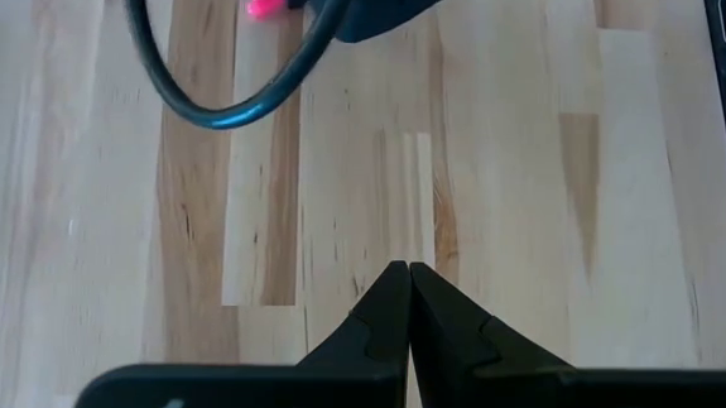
Does the pink marker located at (263, 3) lie beyond 0.52 m of the camera? -> No
The point at (489, 257) to the pink marker located at (263, 3), how far? [metres] Round it. -> Approximately 0.23 m
Guess how far the point at (44, 42) is from the lens. [metres] Round it. -> Approximately 0.27 m
I'd like the distance from the camera to the point at (489, 257). [metres] Round it. -> Approximately 0.26 m
